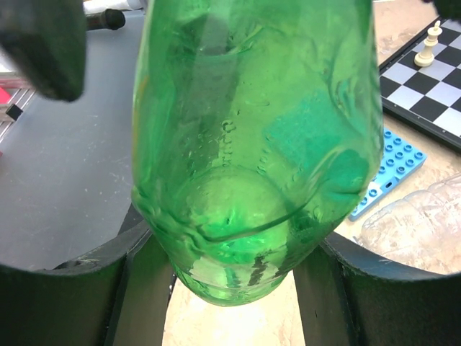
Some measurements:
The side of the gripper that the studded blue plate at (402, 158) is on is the right.
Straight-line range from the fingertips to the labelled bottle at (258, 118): 9.5 cm.
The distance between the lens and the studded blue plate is 36.2 cm.
